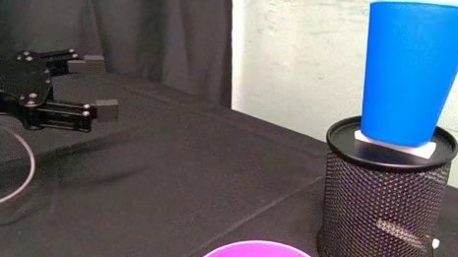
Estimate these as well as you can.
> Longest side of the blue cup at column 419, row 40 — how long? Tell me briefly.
Around 8.2 cm long.
